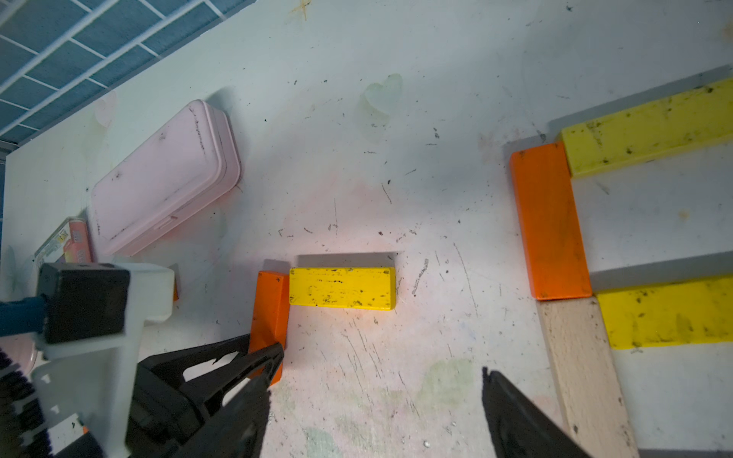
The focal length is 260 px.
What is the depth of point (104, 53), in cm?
35.0
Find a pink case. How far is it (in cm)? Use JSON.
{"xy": [181, 169], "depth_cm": 25.6}
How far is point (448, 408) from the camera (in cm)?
18.3
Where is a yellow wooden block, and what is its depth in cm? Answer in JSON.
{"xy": [650, 310], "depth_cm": 13.8}
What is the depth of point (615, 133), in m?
0.150
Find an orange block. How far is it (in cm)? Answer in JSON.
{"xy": [540, 174], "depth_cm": 16.2}
